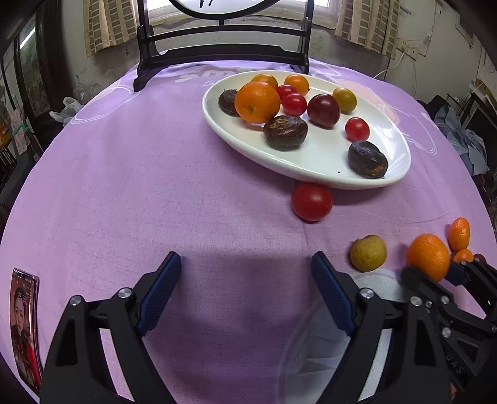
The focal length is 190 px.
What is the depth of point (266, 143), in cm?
18.1
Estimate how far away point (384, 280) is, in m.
0.115
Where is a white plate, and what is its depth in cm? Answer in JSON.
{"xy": [311, 161], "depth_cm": 17.1}
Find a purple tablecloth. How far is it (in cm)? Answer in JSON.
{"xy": [155, 186], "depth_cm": 15.7}
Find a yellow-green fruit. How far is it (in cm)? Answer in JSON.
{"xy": [367, 253], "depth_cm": 10.9}
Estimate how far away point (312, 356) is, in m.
0.089
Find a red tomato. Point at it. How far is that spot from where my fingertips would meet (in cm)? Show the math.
Where the fingertips would meet: at (245, 254), depth ~ 13.1 cm
Red tomato: at (311, 202), depth ~ 12.9 cm
Ahead = object depth - fingertip depth = 12.9 - 13.1 = -0.2 cm
Right of the fingertips ~ 4.6 cm
Down from the fingertips ~ -3.7 cm
Distance = sqrt(ahead**2 + right**2 + down**2) = sqrt((-0.2)**2 + 4.6**2 + (-3.7)**2) = 5.9 cm
